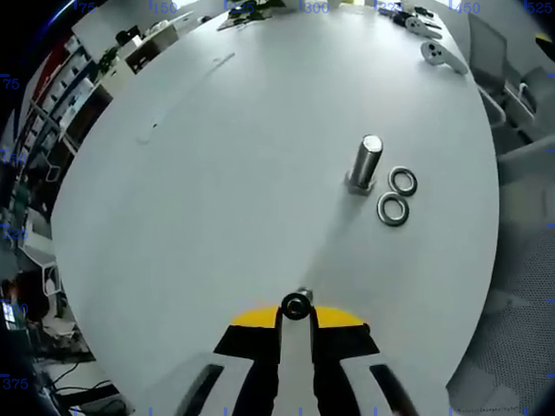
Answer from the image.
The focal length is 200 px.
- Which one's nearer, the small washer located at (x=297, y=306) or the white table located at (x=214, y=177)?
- the small washer
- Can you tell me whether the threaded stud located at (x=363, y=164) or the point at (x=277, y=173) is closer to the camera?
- the threaded stud located at (x=363, y=164)
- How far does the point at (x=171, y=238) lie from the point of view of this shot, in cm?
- 21.9 cm
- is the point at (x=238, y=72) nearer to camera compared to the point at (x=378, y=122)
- no
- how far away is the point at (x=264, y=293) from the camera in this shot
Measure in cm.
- 17.7 cm
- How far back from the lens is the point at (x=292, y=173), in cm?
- 21.4 cm
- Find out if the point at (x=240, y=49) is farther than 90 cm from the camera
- no
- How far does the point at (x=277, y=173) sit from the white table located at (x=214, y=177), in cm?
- 8.0 cm
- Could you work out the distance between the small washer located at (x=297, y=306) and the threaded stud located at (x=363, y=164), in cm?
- 11.9 cm
